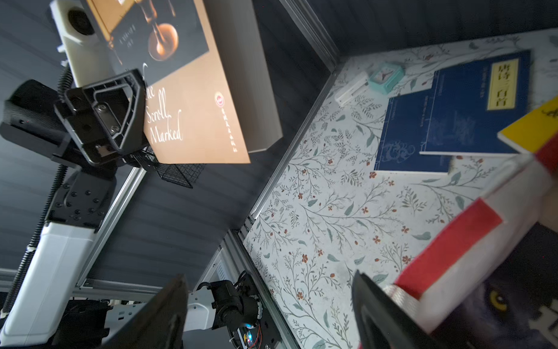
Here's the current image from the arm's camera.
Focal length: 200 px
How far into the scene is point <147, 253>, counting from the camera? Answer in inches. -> Point <147, 253> has a depth from the camera of 25 in.
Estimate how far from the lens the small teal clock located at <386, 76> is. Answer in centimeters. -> The small teal clock located at <386, 76> is at a depth of 52 cm.
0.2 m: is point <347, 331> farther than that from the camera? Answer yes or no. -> Yes.
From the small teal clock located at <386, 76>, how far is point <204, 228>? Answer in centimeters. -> The segment joining the small teal clock located at <386, 76> and point <204, 228> has a length of 70 cm.
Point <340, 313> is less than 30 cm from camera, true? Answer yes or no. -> No.
